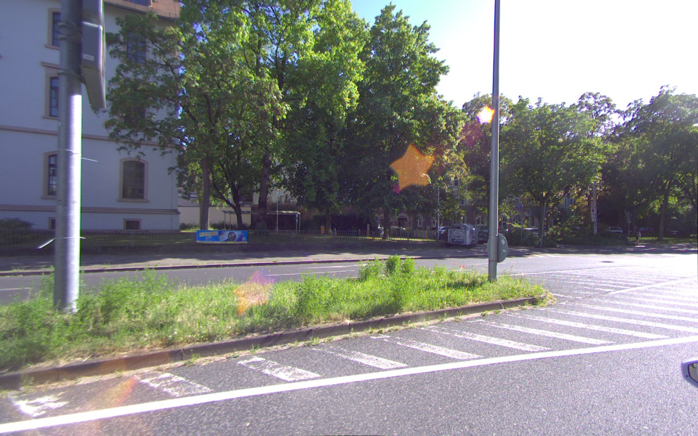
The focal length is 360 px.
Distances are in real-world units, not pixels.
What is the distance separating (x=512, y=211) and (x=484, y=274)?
6611 cm

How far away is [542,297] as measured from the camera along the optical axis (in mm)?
6888

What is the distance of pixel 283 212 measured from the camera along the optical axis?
1789 inches

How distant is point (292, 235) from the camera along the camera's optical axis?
22672 millimetres

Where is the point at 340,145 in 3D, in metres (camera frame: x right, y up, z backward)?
(-0.69, 4.47, -22.11)

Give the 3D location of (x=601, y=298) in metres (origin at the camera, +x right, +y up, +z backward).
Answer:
(4.78, -1.44, -6.86)

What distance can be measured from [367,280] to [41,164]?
21.6 m

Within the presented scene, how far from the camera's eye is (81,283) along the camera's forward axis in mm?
5331

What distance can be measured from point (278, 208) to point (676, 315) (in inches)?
1639

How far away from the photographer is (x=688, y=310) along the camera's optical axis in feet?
20.4

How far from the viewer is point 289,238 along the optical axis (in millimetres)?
19806

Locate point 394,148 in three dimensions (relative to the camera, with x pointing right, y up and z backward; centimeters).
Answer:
(306, 495, -2558)

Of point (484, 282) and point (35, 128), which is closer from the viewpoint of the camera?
point (484, 282)

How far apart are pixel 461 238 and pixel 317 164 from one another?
37.3 feet

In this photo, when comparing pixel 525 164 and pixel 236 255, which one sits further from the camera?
pixel 525 164

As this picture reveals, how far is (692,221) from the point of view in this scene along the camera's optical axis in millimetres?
51488

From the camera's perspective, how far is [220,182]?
2357 centimetres

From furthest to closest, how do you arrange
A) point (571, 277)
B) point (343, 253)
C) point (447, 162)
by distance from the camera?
point (447, 162) → point (343, 253) → point (571, 277)

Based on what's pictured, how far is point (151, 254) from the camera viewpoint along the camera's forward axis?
51.2 feet

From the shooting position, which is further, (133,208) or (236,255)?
(133,208)

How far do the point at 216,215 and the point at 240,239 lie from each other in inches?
1197

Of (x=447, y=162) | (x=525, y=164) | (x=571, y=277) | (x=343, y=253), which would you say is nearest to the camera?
(x=571, y=277)

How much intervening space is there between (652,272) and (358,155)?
1730 cm
